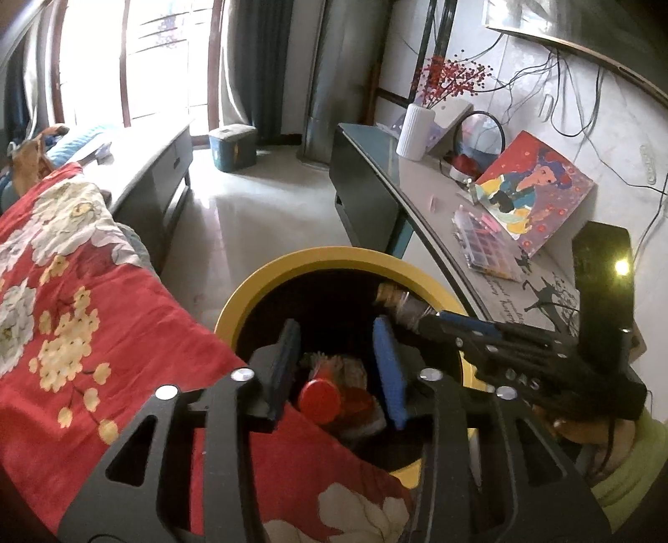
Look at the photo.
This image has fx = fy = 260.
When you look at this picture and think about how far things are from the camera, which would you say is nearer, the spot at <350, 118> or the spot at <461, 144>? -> the spot at <461, 144>
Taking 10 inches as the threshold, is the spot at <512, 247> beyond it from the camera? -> yes
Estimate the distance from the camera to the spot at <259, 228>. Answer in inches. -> 45 inches
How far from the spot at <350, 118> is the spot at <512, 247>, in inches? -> 54 inches
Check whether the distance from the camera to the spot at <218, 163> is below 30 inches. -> no
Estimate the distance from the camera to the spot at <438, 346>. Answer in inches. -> 11 inches
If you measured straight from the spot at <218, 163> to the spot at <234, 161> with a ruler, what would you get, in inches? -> 5 inches
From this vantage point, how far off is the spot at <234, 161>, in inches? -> 56 inches
